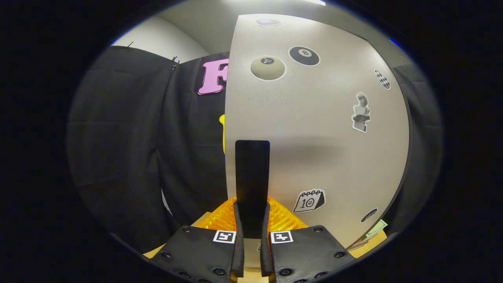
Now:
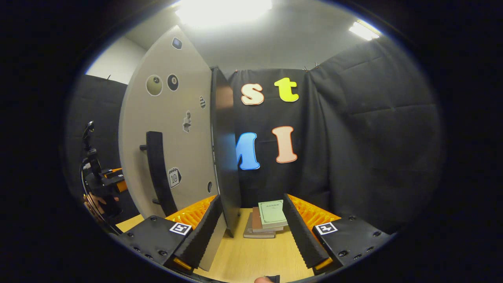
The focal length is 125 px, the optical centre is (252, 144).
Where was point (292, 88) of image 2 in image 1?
hidden
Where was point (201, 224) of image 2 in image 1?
on the gripper
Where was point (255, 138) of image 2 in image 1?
hidden
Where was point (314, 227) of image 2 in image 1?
on the gripper
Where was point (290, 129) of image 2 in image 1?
hidden
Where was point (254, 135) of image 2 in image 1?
hidden
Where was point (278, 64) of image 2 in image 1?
hidden
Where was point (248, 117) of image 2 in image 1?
hidden
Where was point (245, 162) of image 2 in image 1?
hidden
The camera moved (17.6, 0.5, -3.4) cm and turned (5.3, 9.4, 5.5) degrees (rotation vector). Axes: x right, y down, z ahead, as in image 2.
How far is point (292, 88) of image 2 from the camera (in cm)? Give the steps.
Same point in image 1: hidden, so can't triangulate
Depth: about 92.9 cm
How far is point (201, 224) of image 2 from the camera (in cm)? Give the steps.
Same point in image 1: it moves with the camera, so can't triangulate
Depth: about 7.1 cm
